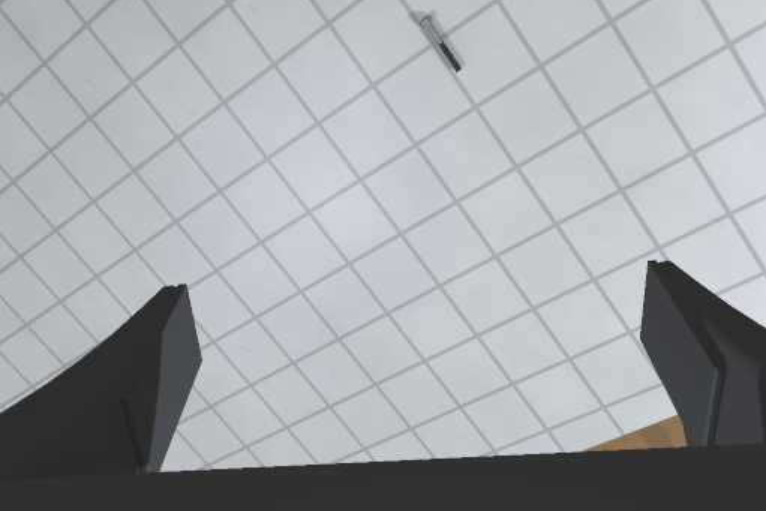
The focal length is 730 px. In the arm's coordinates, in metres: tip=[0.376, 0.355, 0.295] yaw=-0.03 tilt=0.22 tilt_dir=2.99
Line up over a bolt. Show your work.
Bolt: at (439, 42)
Where the gripper would land: (521, 24)
Gap right in the image ≈ -0.042 m
Gap up in the image ≈ -0.008 m
Image right, in the arm's axes = (cos(yaw), sin(yaw)) = (cos(-0.03), sin(-0.03)) = (1.000, -0.030)
Image up, in the arm's axes = (-sin(yaw), cos(yaw)) = (0.030, 1.000)
Move = gap right × image right + gap up × image up = -0.042 × (1.000, -0.030) + (-0.008) × (0.030, 1.000) = (-0.042, -0.007) m
New position = tip + move = (0.376, 0.355) + (-0.042, -0.007) = (0.334, 0.348) m
Distance to move = √((-0.042)² + (-0.007)²) = 0.043 m
Already lined up (within 0.02 m)? 0.043 ≥ 0.02, so no
